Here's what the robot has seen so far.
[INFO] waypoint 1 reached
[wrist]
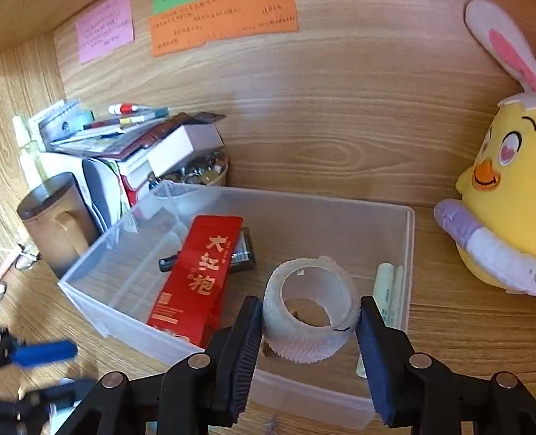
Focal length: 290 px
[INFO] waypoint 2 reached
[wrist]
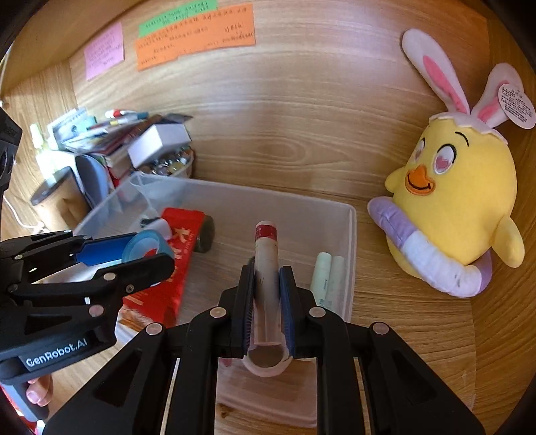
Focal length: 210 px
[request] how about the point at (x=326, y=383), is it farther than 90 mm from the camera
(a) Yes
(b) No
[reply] b
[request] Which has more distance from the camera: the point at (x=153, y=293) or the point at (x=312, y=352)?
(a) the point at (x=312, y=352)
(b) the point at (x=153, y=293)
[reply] b
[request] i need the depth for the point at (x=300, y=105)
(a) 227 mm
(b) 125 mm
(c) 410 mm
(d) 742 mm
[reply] a
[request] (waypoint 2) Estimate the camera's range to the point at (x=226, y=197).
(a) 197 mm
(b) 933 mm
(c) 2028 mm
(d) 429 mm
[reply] a
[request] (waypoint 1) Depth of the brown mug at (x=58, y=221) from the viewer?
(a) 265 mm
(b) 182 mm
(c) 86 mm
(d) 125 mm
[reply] a
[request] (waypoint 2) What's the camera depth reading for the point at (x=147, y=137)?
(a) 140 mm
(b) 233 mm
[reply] b
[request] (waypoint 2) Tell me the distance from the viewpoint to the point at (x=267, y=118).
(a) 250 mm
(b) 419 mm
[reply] a
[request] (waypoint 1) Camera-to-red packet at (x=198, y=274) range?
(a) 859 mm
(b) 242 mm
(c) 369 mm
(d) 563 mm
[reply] b
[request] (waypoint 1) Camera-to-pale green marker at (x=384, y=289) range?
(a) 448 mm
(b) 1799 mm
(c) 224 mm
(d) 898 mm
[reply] c
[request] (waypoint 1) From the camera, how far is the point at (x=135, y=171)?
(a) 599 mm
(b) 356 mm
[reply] b
